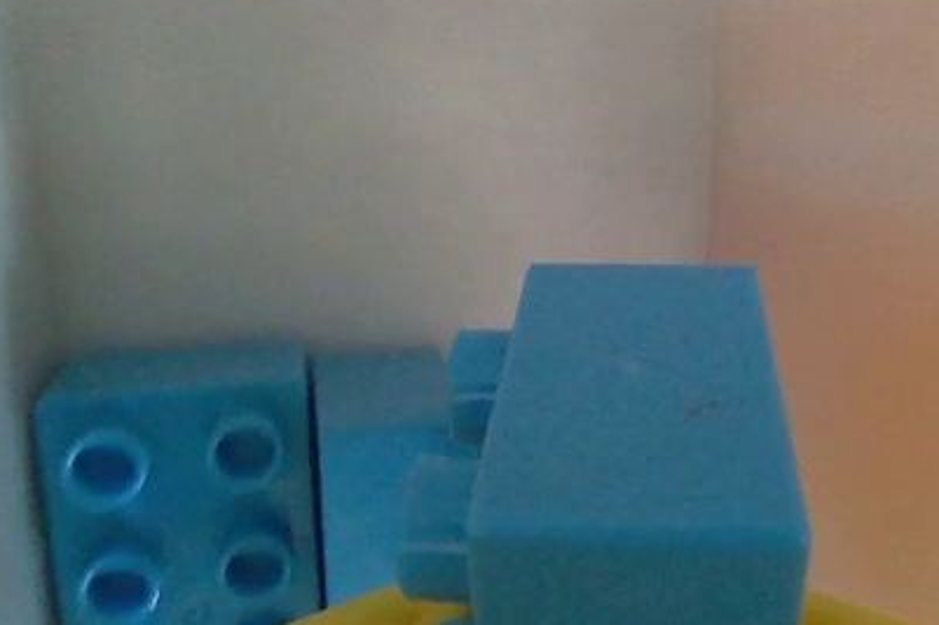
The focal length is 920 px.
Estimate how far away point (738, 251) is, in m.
0.14
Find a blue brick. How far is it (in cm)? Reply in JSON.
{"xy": [174, 455], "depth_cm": 11.4}
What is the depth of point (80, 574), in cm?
11.3
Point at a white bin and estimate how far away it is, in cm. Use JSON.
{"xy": [298, 22], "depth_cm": 12.9}
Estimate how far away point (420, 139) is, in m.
0.14
